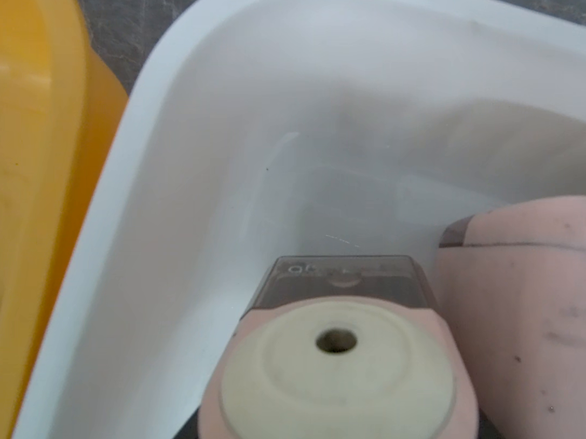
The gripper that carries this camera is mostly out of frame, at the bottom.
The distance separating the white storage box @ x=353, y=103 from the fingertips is 9.8 cm.
